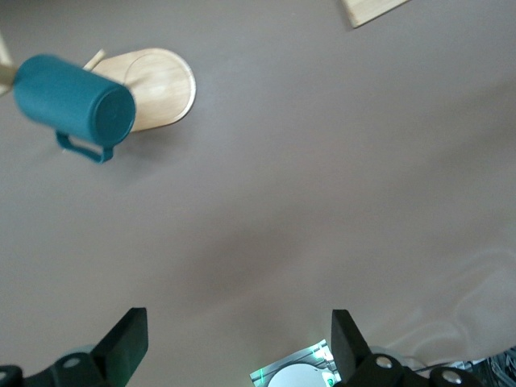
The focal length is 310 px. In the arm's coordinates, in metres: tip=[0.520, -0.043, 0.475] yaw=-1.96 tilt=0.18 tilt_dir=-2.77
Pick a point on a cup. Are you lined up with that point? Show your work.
Cup: at (72, 101)
Going straight down, the gripper lands at: (225, 177)
Gap right in the picture ≈ -0.157 m
Gap up in the picture ≈ 0.128 m
Picture right, in the arm's axes = (cos(yaw), sin(yaw)) = (cos(-1.96), sin(-1.96)) = (-0.379, -0.925)
Picture up, in the arm's axes = (-sin(yaw), cos(yaw)) = (0.925, -0.379)
Move = gap right × picture right + gap up × picture up = -0.157 × (-0.379, -0.925) + 0.128 × (0.925, -0.379) = (0.178, 0.097) m
New position = tip + move = (0.520, -0.043) + (0.178, 0.097) = (0.698, 0.054) m
Distance to move = √(0.178² + 0.097²) = 0.203 m
Lined up (within 0.02 m)? 0.203 ≥ 0.02, so no
